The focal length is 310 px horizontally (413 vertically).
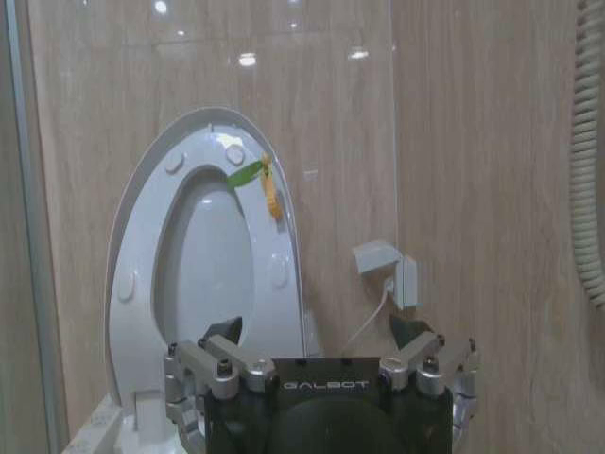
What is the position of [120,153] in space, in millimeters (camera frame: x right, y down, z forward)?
(-550, -173, 909)

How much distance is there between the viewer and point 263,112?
880 millimetres

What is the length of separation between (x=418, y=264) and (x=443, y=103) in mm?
301

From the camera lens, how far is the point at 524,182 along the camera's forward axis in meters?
0.382

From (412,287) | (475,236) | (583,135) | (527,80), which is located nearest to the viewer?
(583,135)

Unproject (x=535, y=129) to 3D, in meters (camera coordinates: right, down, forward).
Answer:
(0.272, -0.090, 0.359)

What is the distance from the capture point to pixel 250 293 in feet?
2.078

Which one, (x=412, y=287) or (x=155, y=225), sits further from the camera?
(x=412, y=287)

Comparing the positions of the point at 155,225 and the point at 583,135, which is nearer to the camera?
the point at 583,135

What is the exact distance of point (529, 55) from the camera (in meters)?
0.362

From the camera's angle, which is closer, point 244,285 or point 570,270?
point 570,270

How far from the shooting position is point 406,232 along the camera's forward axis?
842 mm

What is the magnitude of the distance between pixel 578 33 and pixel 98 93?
3.519ft

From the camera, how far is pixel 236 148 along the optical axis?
2.127 feet

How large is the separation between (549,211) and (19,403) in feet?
4.020

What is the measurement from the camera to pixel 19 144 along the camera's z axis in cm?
87.1

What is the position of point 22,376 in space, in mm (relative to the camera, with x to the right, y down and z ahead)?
(-783, 303, 844)

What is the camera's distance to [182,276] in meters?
0.634

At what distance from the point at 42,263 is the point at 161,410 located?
632 millimetres

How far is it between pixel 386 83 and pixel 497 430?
66.8 cm

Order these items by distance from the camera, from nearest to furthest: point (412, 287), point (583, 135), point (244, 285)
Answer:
point (583, 135), point (244, 285), point (412, 287)

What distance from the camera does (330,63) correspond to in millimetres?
866

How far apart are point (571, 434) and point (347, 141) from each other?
2.176 feet
